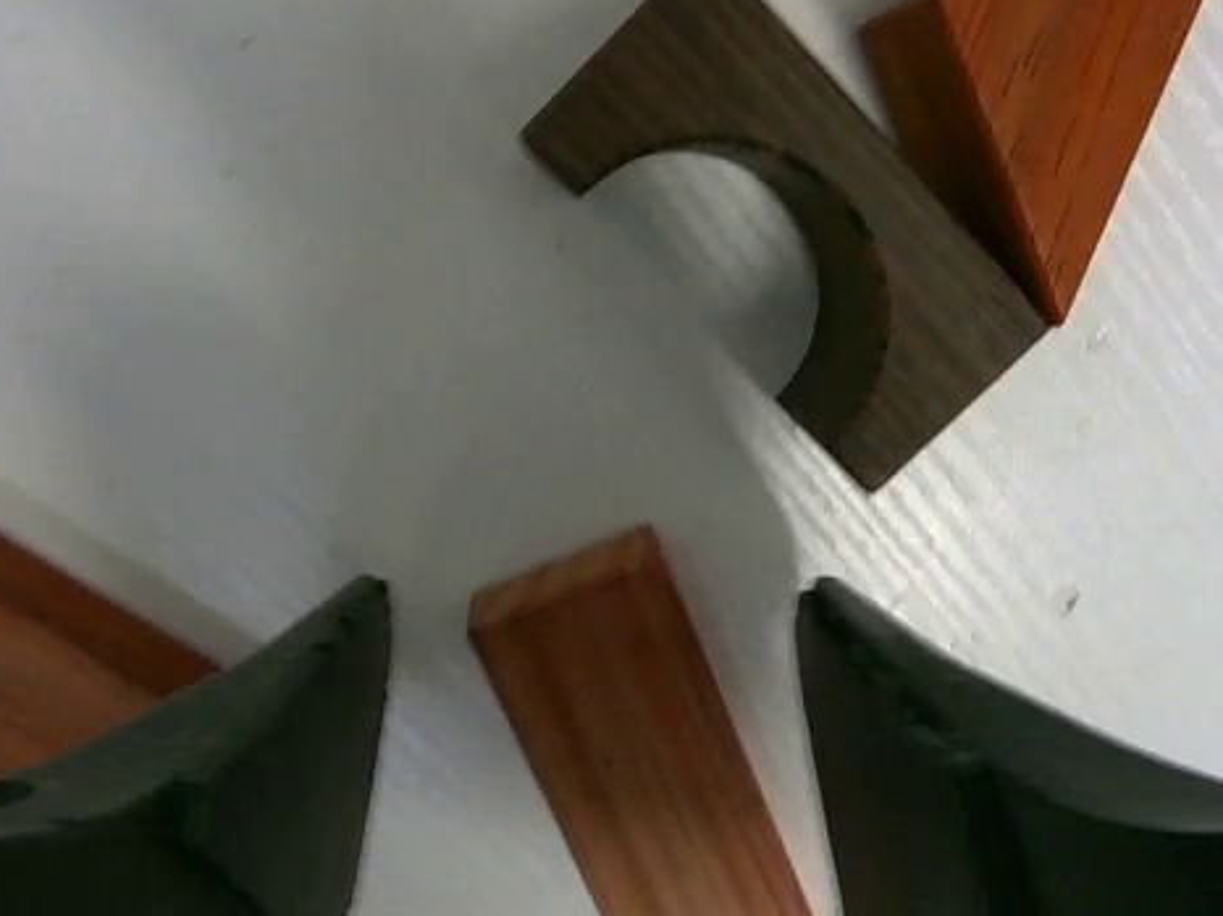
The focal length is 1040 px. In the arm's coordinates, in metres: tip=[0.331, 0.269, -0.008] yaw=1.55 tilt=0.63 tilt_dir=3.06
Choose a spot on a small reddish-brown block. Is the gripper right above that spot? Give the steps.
Small reddish-brown block: pixel (589, 654)
Spot straight below the gripper: (592, 602)
Offset right in the image ~ -0.001 m
Offset up in the image ~ -0.004 m
Image right, in the arm's axes = (cos(yaw), sin(yaw)) = (cos(1.55), sin(1.55)) = (0.021, 1.000)
Image up, in the arm's axes = (-sin(yaw), cos(yaw)) = (-1.000, 0.021)
Move = offset right * image right + offset up * image up = -0.001 * (0.021, 1.000) + (-0.004) * (-1.000, 0.021) = (0.004, -0.001) m
Goal = tip + move = (0.331, 0.269) + (0.004, -0.001) = (0.335, 0.268) m
Length of the move = sqrt(0.004**2 + (-0.001)**2) = 0.004 m
Lined up (within 0.02 m)? 0.004 < 0.02, so yes
